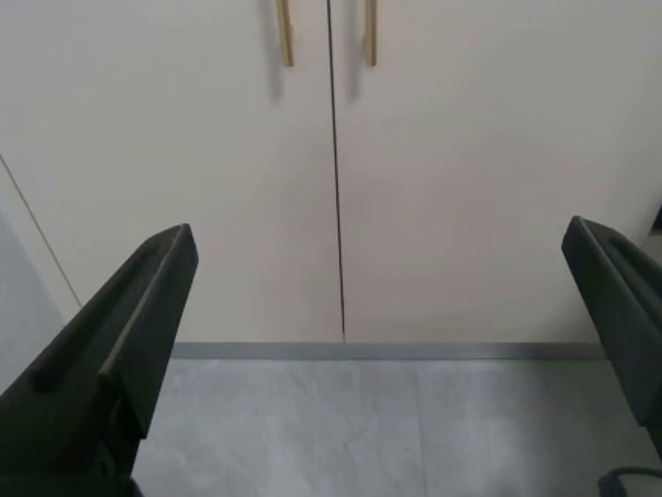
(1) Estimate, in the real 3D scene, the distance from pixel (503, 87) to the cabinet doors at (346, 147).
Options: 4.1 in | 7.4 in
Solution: 7.4 in
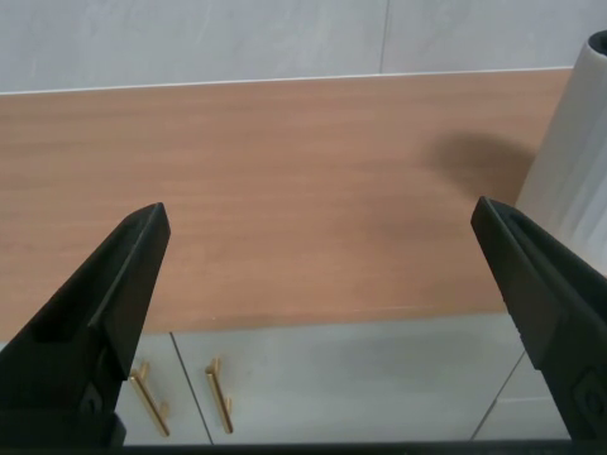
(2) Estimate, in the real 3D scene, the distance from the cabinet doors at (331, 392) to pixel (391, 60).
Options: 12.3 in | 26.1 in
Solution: 26.1 in
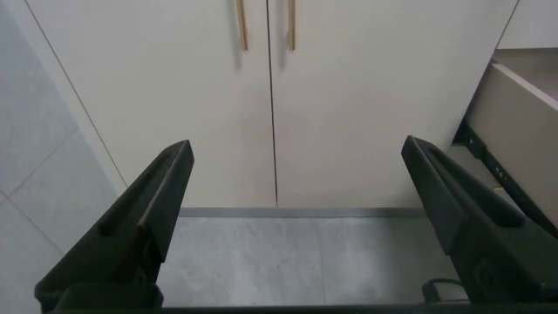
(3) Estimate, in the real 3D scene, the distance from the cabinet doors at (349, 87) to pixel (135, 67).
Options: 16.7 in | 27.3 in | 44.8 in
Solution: 16.7 in
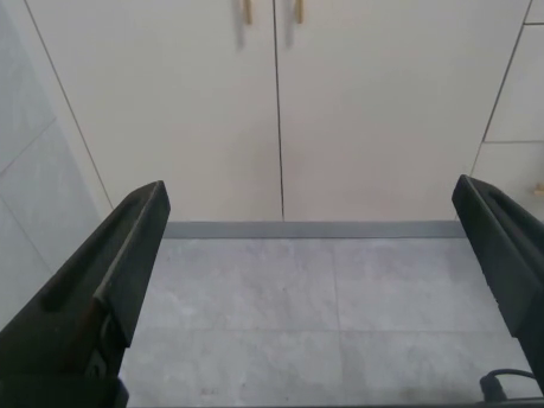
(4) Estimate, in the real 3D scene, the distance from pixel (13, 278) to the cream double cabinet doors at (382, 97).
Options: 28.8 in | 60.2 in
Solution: 28.8 in
